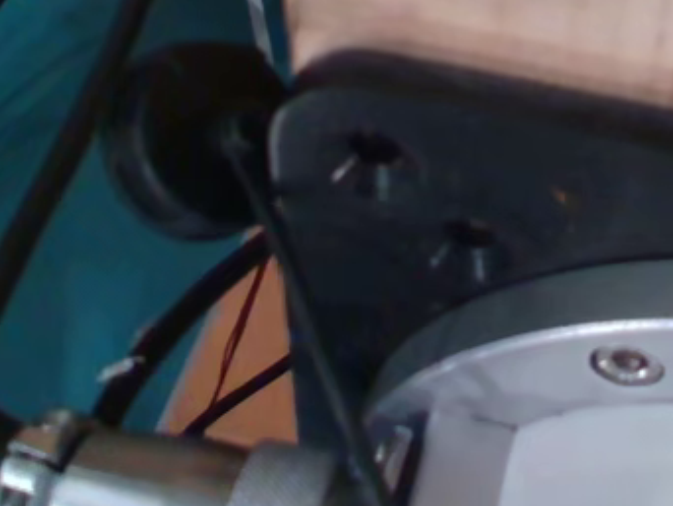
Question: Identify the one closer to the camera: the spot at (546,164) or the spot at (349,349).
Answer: the spot at (546,164)

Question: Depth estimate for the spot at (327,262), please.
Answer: 15.5 centimetres

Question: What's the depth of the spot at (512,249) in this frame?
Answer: 14.1 centimetres

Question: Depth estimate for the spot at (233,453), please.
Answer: 16.4 centimetres

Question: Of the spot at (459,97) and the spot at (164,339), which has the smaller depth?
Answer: the spot at (459,97)

